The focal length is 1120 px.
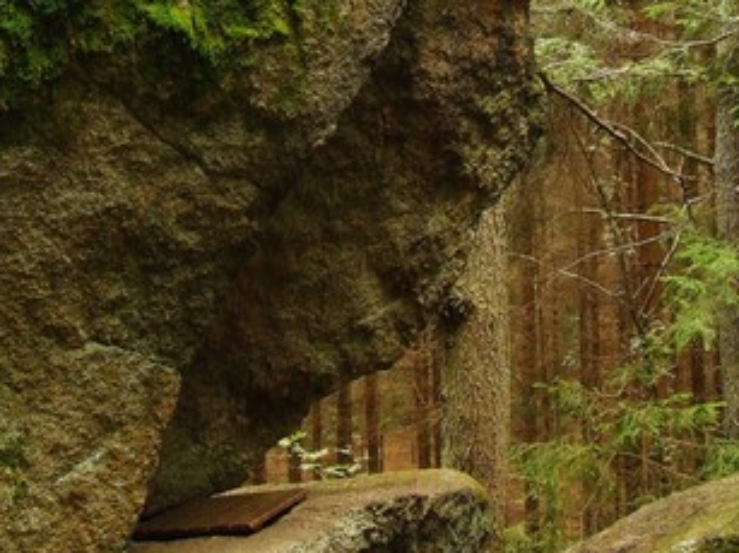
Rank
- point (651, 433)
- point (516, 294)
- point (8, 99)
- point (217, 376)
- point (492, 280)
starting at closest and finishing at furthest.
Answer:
1. point (8, 99)
2. point (217, 376)
3. point (492, 280)
4. point (651, 433)
5. point (516, 294)

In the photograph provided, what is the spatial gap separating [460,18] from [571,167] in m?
5.63

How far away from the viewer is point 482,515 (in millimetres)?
5473

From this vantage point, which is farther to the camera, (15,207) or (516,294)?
(516,294)

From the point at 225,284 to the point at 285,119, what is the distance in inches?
26.3

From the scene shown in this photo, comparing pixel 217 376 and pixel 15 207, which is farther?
pixel 217 376

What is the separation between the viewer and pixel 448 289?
526 cm

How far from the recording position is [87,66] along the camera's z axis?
3.50 m

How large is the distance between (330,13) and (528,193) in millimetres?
6068

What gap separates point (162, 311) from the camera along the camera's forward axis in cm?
389

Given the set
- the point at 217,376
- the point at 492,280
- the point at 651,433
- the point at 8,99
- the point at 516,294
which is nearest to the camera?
the point at 8,99

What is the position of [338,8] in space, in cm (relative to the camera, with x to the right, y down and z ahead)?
(-11, -94, 385)

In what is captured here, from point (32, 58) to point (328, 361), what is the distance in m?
2.05

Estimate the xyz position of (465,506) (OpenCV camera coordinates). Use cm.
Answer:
(42, 102, 531)

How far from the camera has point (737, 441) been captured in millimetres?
10403

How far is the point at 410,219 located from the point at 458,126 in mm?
459

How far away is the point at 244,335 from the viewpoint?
464 cm

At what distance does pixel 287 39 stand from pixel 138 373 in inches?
49.5

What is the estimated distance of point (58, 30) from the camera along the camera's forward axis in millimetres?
3428

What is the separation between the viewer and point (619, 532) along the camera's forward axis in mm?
4308

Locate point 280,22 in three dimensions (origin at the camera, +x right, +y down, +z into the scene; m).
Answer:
(-0.30, -0.86, 3.71)

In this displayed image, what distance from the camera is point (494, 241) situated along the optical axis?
7.12 metres

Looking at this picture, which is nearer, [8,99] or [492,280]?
[8,99]
